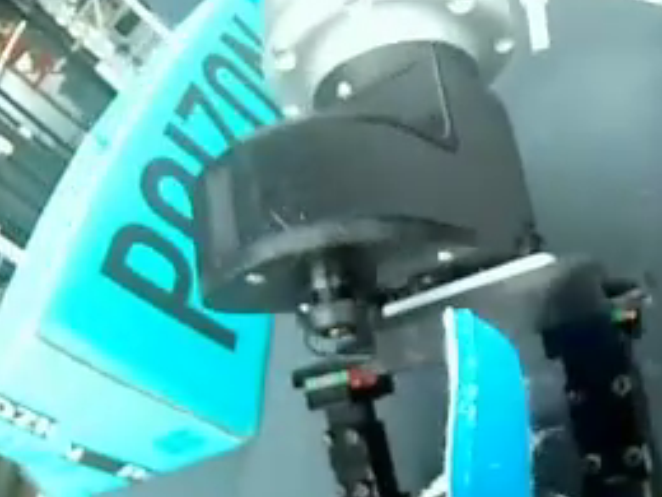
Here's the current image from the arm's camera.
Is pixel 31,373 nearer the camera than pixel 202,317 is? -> Yes.
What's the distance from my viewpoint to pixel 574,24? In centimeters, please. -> About 33.3 centimeters.
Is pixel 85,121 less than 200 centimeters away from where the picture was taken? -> No.
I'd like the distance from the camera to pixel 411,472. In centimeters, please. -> About 22.9 centimeters.
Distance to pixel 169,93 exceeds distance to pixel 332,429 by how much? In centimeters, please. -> About 18.1 centimeters.
